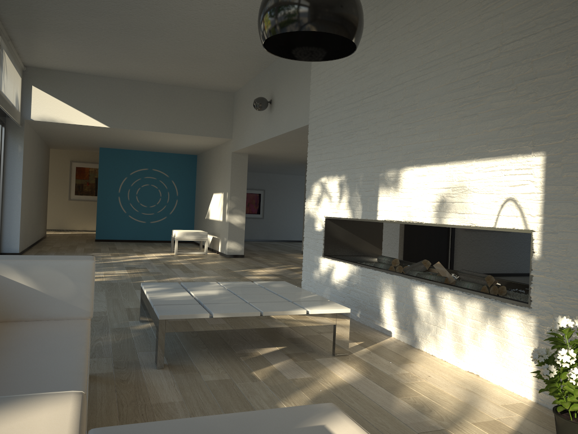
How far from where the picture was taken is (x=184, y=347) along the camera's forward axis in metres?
3.29

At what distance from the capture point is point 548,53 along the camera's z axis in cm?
258

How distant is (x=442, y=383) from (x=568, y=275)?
0.90m

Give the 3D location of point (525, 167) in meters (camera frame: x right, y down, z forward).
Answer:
(1.27, -0.23, 2.69)

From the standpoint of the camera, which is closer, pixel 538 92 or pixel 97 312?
pixel 538 92

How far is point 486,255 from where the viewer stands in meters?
8.04

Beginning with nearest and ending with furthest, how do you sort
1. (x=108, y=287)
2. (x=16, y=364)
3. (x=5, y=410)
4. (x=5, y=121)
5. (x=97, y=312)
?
(x=5, y=410) → (x=16, y=364) → (x=97, y=312) → (x=108, y=287) → (x=5, y=121)

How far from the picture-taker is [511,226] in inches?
109

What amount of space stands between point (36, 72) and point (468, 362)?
311 inches

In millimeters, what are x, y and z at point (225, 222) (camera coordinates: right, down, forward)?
(-1206, 224, 9507)

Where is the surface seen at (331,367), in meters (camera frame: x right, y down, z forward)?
(0.25, 0.94, 3.01)

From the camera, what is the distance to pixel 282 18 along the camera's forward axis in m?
1.22

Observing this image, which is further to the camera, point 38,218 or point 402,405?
point 38,218

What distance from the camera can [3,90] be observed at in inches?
256

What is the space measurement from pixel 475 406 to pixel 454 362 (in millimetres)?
673

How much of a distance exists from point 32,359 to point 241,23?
4826mm

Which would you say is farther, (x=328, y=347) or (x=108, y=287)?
(x=108, y=287)

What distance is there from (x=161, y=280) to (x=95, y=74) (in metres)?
4.20

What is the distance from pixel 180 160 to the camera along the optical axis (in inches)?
486

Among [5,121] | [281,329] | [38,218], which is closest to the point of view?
[281,329]

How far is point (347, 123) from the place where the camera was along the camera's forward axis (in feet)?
15.3

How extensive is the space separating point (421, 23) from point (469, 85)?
769mm

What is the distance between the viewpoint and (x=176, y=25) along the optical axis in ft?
19.4
